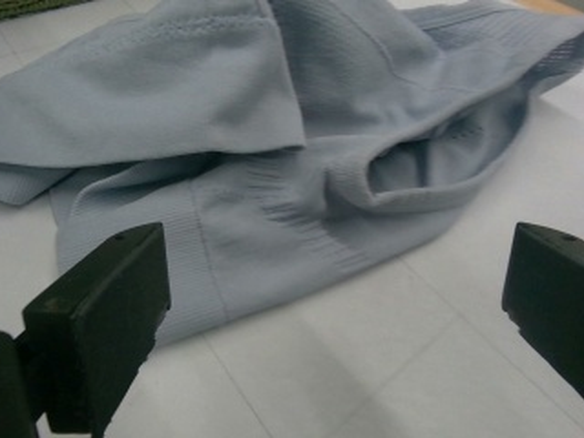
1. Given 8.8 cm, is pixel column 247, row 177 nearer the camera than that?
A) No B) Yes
A
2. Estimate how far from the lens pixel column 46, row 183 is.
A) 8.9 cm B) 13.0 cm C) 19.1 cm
C
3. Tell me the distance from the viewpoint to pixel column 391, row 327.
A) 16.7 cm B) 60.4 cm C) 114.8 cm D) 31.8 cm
A
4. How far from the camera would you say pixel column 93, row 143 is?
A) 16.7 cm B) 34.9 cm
A
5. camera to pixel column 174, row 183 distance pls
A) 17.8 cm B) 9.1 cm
A
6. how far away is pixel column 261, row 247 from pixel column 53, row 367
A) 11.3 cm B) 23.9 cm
A
